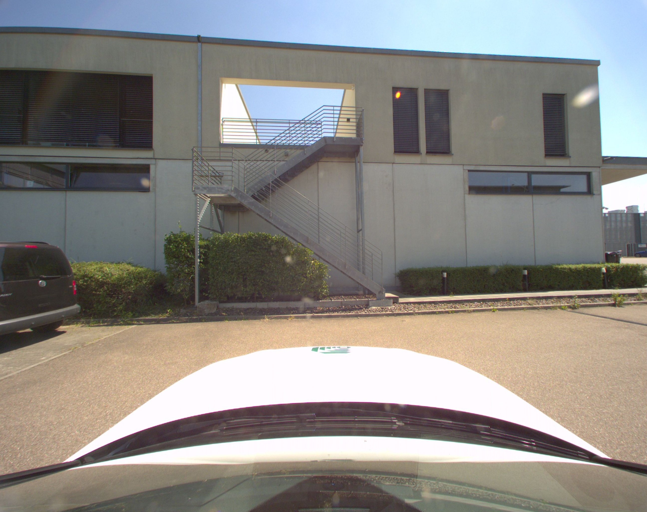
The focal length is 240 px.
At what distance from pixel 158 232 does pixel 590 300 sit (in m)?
13.8

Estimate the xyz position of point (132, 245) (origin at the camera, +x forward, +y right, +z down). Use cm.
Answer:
(843, -681, -29)

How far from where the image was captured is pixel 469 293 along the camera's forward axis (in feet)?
26.8

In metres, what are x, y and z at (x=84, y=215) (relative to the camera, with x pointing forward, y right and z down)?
(8.32, -8.36, -1.31)

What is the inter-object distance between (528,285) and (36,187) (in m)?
17.9

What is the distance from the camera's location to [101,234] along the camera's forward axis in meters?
8.35

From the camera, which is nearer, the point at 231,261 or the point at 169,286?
the point at 231,261

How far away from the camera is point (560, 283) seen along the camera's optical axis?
331 inches

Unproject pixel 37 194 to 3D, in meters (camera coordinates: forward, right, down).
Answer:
(8.20, -9.84, -2.00)

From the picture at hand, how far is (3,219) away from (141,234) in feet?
14.5

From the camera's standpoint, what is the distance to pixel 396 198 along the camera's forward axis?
30.3ft

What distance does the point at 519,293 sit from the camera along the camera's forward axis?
25.2 ft

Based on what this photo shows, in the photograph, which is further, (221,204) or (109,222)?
(109,222)

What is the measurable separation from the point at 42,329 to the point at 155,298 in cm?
207

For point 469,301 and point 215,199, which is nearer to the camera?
point 469,301

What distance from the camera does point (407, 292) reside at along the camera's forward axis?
8.30m

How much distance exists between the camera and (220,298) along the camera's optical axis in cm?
650

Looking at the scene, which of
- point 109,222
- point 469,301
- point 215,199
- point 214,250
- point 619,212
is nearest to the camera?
point 214,250

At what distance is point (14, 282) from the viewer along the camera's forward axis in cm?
411

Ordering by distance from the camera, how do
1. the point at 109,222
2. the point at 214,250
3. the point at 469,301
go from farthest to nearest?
the point at 109,222, the point at 469,301, the point at 214,250

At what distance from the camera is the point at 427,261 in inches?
367

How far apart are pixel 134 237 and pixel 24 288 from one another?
4578 millimetres

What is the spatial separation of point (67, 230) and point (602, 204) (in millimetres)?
20327
